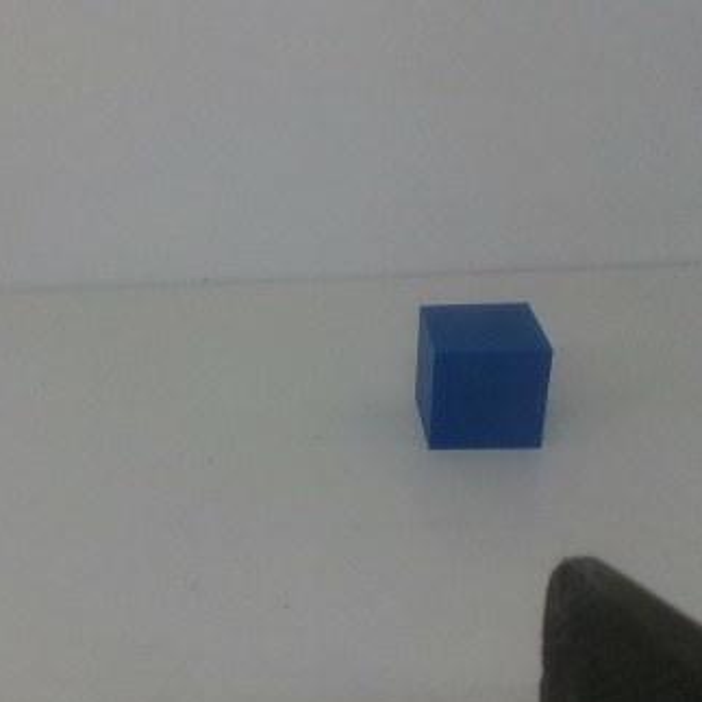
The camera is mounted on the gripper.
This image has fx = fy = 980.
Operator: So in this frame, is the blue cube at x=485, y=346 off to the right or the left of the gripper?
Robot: right
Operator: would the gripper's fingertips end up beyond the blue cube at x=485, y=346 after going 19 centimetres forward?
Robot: no
